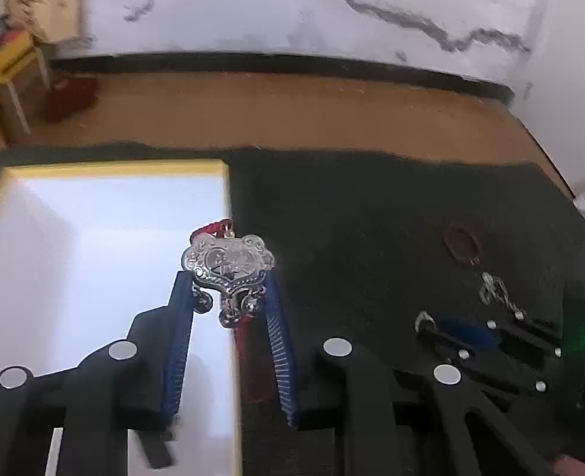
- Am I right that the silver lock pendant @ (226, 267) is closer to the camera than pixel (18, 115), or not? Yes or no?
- Yes.
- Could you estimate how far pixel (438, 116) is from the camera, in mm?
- 1542mm.
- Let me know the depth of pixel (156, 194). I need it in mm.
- 352mm.
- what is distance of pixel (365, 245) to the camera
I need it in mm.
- 442mm.
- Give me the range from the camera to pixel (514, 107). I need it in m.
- 1.691m.
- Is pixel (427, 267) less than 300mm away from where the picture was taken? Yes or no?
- No.
